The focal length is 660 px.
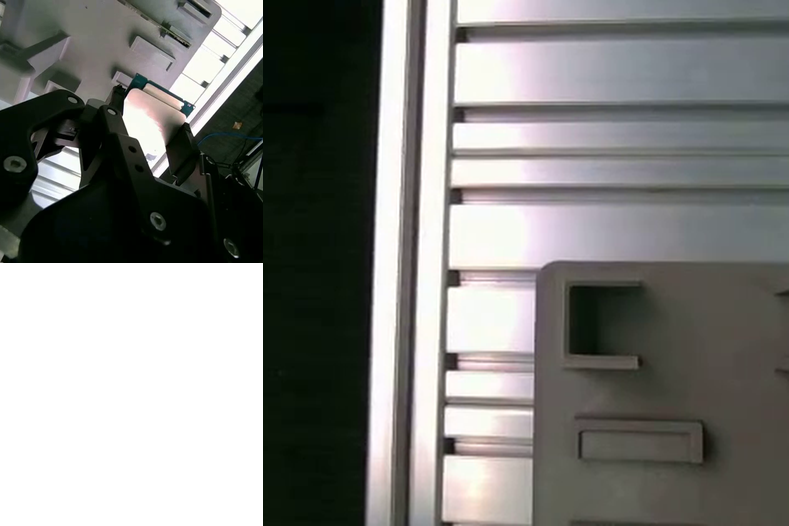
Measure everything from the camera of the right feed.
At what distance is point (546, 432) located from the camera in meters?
0.295

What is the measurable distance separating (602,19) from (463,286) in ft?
0.472

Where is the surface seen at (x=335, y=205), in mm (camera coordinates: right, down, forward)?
(-338, -101, 1213)

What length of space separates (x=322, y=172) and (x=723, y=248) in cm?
104.3

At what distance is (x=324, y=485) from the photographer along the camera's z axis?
1157 mm

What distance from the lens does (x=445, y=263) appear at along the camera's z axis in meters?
0.319

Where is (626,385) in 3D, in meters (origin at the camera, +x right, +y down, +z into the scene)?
(0.046, 0.055, 0.292)

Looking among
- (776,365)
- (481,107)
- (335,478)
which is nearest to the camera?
(776,365)

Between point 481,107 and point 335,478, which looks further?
point 335,478

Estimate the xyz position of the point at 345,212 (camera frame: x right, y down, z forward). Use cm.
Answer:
(-32.0, -8.9, 120.9)

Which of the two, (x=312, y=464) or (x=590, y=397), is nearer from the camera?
(x=590, y=397)

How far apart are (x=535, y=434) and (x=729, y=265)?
4.61 inches

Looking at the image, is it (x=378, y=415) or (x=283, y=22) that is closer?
(x=378, y=415)

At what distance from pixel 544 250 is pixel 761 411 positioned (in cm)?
12.3

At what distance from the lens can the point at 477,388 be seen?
12.25 inches

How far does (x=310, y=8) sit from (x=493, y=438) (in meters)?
1.162

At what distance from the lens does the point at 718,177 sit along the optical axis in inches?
11.93

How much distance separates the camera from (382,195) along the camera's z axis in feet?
1.063

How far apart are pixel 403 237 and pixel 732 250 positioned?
0.510ft

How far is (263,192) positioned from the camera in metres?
1.235

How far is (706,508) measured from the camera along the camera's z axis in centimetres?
27.9

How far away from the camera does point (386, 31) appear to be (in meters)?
0.334

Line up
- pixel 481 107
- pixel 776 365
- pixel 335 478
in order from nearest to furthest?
pixel 776 365 < pixel 481 107 < pixel 335 478
